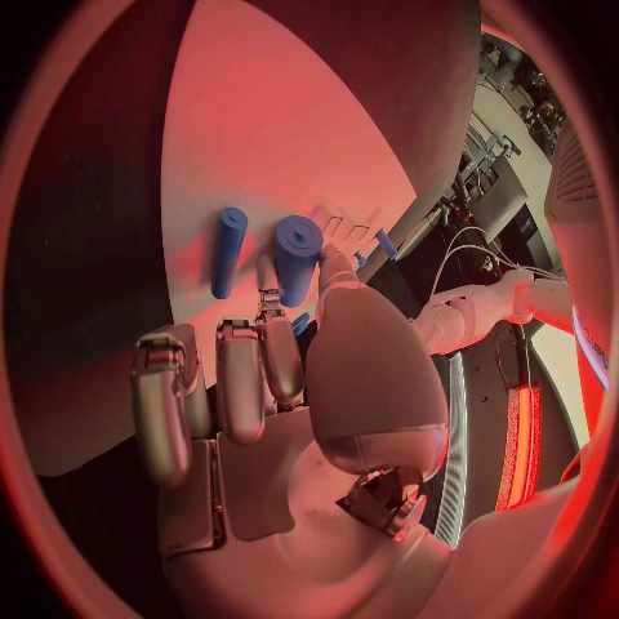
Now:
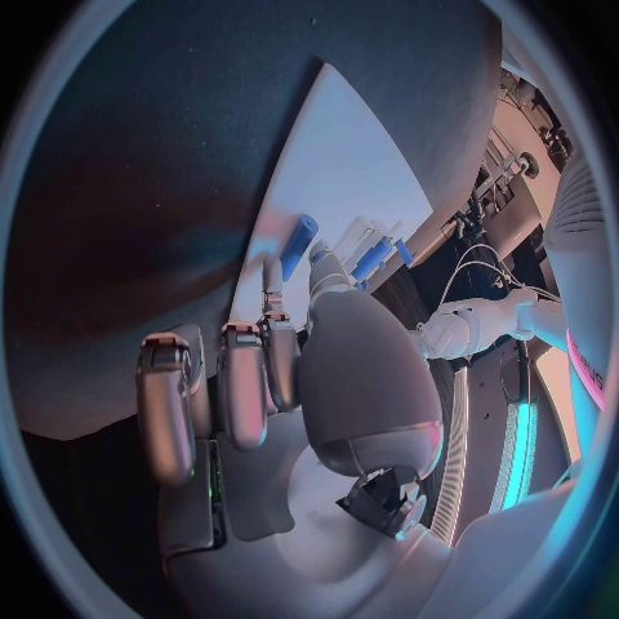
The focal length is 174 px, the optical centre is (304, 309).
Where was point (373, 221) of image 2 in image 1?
[342, 208]
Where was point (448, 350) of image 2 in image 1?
[442, 344]
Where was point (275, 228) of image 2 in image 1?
[195, 233]
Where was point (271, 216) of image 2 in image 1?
[183, 217]
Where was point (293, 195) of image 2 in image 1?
[206, 183]
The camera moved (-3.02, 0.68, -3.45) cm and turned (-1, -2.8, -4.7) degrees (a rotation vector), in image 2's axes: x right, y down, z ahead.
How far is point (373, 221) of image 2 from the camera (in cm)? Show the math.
Match in image 1: (342, 208)
Lens distortion: too large to triangulate
Estimated depth ≈ 18.2 cm
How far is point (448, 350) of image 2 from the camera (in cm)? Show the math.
Match in image 1: (442, 344)
Lens distortion: too large to triangulate
Estimated depth ≈ 31.2 cm
